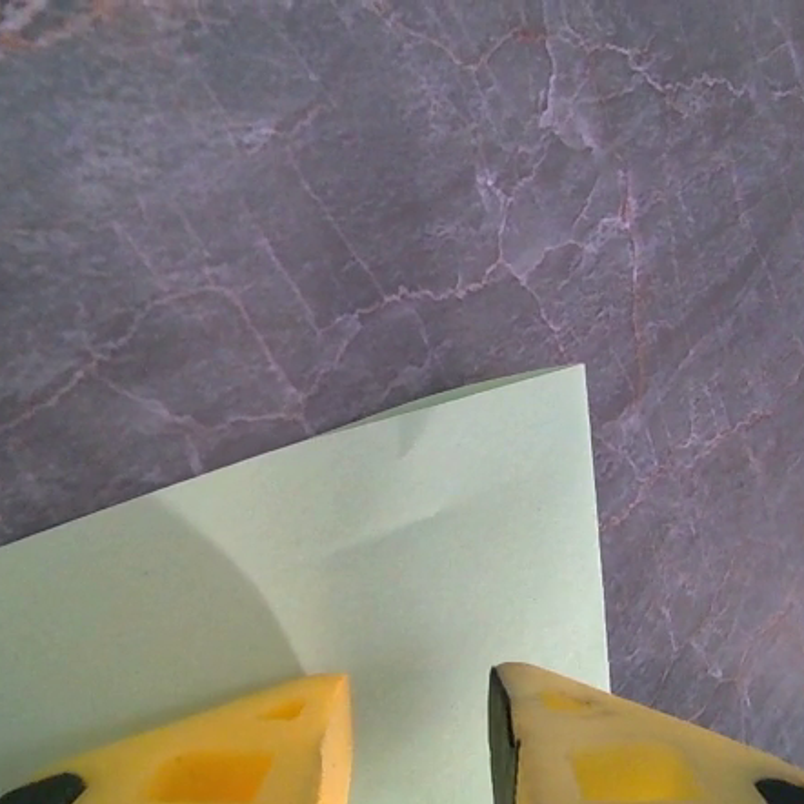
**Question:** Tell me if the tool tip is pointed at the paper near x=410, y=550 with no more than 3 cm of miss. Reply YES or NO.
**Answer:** YES

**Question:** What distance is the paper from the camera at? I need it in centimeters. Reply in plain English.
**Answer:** Seen from the camera, the paper lies at a depth of 10 cm.

